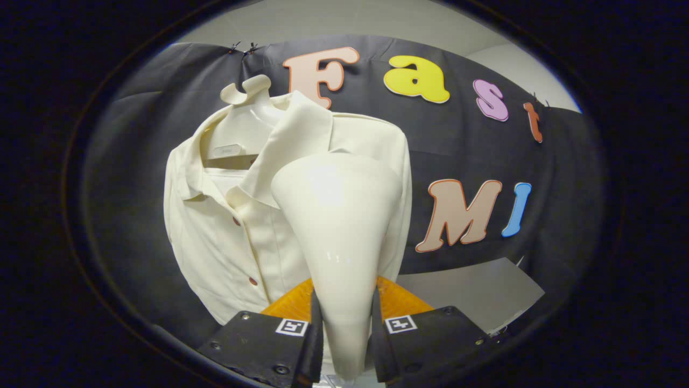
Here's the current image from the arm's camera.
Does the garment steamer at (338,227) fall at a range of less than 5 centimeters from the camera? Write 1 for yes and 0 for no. 0
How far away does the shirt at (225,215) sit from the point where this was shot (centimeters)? 16.4 centimeters.
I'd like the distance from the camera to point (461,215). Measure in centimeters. 53.5 centimeters.
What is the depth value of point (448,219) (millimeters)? 540 millimeters.
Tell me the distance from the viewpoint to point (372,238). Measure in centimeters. 10.6 centimeters.
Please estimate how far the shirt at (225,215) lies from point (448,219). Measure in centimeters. 62.4 centimeters.
